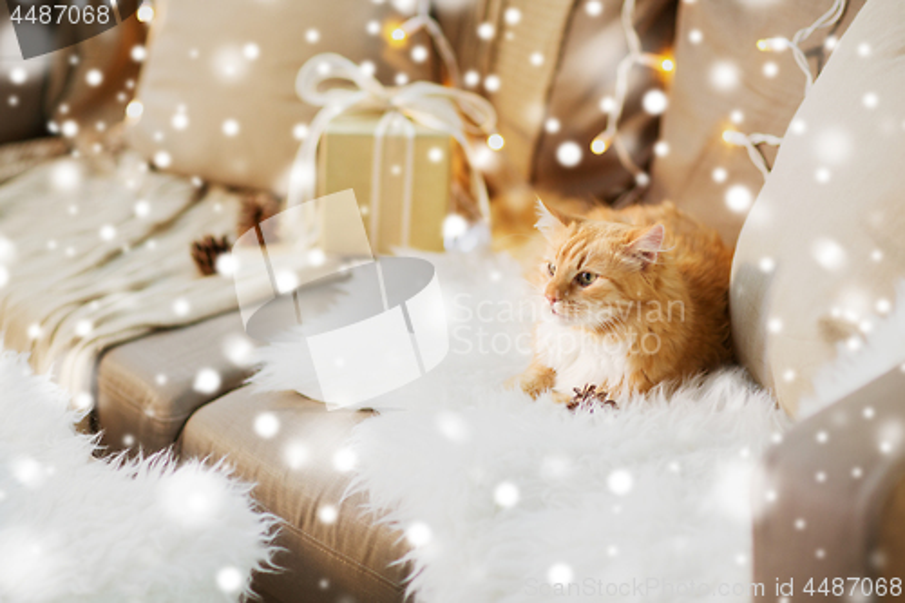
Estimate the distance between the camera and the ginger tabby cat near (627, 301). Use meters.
Around 1.04 m.
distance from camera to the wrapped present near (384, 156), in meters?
Around 1.45 m.
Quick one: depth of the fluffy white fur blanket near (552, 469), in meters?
Around 0.96 m.
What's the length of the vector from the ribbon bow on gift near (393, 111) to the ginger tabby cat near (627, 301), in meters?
Around 0.62 m.
